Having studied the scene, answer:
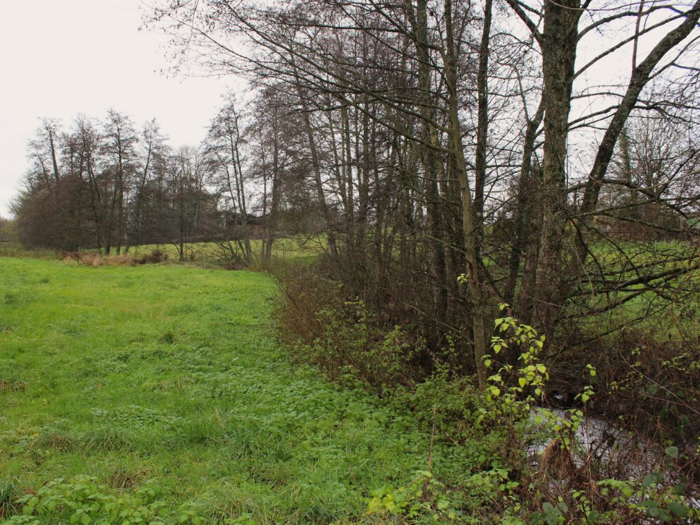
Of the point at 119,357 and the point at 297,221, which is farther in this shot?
the point at 297,221

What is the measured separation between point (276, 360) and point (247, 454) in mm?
3395

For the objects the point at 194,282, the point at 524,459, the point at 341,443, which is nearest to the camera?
the point at 524,459

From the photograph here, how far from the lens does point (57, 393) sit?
6.02 metres

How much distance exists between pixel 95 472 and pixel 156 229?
32.3 m

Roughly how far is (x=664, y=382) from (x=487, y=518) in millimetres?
2817

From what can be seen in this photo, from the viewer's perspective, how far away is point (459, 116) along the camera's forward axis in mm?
7275

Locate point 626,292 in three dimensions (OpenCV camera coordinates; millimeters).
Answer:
(3269, 349, 4729)

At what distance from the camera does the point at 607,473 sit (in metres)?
3.18

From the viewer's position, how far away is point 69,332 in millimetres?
8924

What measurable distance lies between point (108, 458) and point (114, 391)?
231 cm

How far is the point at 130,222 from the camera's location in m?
31.3

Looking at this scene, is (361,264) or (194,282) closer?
(361,264)

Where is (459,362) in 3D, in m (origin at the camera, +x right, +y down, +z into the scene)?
(1.78, 1.63, 6.53)

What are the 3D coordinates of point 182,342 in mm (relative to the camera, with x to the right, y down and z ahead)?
(-3638, 1733, 8777)

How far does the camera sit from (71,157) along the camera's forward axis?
27901mm

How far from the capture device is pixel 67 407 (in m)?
5.44

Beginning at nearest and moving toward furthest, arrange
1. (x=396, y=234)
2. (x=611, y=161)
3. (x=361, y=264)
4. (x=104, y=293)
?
(x=611, y=161)
(x=396, y=234)
(x=361, y=264)
(x=104, y=293)

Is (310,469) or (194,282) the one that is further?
(194,282)

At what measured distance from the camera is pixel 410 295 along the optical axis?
7494 millimetres

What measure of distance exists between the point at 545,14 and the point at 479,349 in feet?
14.1

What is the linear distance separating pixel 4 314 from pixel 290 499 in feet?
32.2

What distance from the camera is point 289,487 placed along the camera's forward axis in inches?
141
